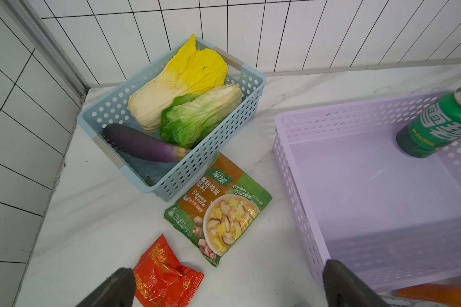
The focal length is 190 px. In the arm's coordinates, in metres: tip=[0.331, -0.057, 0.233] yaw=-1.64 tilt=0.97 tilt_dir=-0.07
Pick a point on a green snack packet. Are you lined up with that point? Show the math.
Green snack packet: pixel (215, 212)
Going straight down, the gripper lands at: (217, 276)
Offset right in the picture ≈ -0.004 m
Offset up in the picture ≈ 0.089 m
Picture right, in the arm's axes = (cos(yaw), sin(yaw)) = (cos(-1.64), sin(-1.64)) = (-0.069, -0.998)
Picture up, in the arm's axes = (-sin(yaw), cos(yaw)) = (0.998, -0.069)
Move = offset right · picture right + offset up · picture up = -0.004 · (-0.069, -0.998) + 0.089 · (0.998, -0.069) = (0.089, -0.002) m
New position = tip + move = (0.331, -0.057) + (0.089, -0.002) = (0.420, -0.059) m
Distance to move = √(0.089² + (-0.002)²) = 0.089 m
Lined up (within 0.02 m)? 0.089 ≥ 0.02, so no
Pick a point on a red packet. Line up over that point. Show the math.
Red packet: pixel (168, 283)
Going straight down, the gripper lands at: (217, 276)
Offset right in the picture ≈ -0.071 m
Offset up in the picture ≈ -0.009 m
Picture right, in the arm's axes = (cos(yaw), sin(yaw)) = (cos(-1.64), sin(-1.64)) = (-0.069, -0.998)
Picture up, in the arm's axes = (-sin(yaw), cos(yaw)) = (0.998, -0.069)
Move = offset right · picture right + offset up · picture up = -0.071 · (-0.069, -0.998) + (-0.009) · (0.998, -0.069) = (-0.004, 0.071) m
New position = tip + move = (0.331, -0.057) + (-0.004, 0.071) = (0.327, 0.014) m
Distance to move = √((-0.004)² + 0.071²) = 0.071 m
Lined up to begin with (within 0.02 m)? 0.071 ≥ 0.02, so no
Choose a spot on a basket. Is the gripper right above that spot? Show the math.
Basket: pixel (385, 208)
Going straight down, the gripper lands at: (217, 276)
Offset right in the picture ≈ 0.289 m
Offset up in the picture ≈ 0.095 m
Picture right, in the arm's axes = (cos(yaw), sin(yaw)) = (cos(-1.64), sin(-1.64)) = (-0.069, -0.998)
Picture up, in the arm's axes = (-sin(yaw), cos(yaw)) = (0.998, -0.069)
Move = offset right · picture right + offset up · picture up = 0.289 · (-0.069, -0.998) + 0.095 · (0.998, -0.069) = (0.075, -0.295) m
New position = tip + move = (0.331, -0.057) + (0.075, -0.295) = (0.406, -0.352) m
Distance to move = √(0.075² + (-0.295)²) = 0.304 m
Lined up (within 0.02 m)? 0.304 ≥ 0.02, so no
